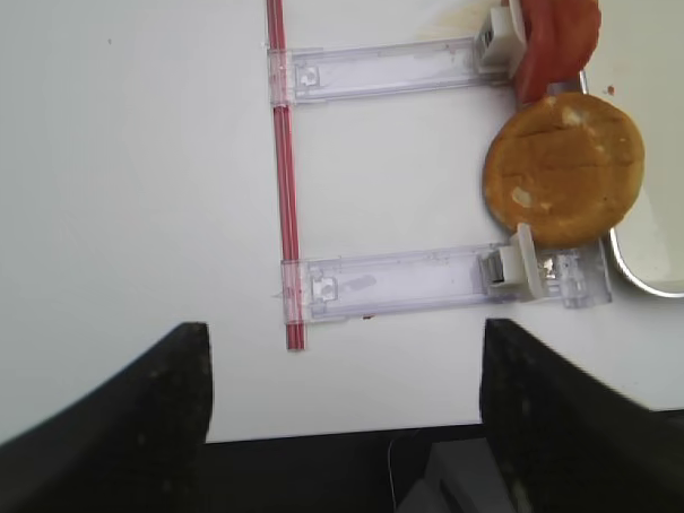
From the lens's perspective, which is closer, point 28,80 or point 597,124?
point 597,124

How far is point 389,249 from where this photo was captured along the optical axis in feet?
1.12

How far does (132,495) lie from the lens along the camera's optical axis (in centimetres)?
8.1

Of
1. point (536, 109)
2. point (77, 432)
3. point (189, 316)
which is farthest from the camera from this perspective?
point (189, 316)

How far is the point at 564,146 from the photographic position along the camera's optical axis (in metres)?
0.31

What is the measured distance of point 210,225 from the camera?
34.9cm

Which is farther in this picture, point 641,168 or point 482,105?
point 482,105

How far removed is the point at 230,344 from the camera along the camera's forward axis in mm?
338

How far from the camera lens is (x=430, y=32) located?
0.36m

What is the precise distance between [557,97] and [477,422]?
191mm

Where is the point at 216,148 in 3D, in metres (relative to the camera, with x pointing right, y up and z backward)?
(-0.081, 0.070, -0.357)

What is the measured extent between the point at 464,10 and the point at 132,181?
0.799ft

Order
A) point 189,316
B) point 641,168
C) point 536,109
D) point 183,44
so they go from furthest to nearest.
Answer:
1. point 183,44
2. point 189,316
3. point 536,109
4. point 641,168

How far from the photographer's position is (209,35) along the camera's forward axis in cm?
36.8

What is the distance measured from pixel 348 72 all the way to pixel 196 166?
0.383ft

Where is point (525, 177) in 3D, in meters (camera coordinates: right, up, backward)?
(0.106, 0.045, -0.319)

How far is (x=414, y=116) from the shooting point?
1.158ft

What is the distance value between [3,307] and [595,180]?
0.35 meters

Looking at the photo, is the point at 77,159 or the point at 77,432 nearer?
the point at 77,432

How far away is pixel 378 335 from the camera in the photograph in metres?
0.33

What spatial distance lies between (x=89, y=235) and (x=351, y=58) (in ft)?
0.67

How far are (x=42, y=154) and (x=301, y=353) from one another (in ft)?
0.70

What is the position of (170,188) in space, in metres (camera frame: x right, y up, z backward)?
(-0.110, 0.044, -0.354)
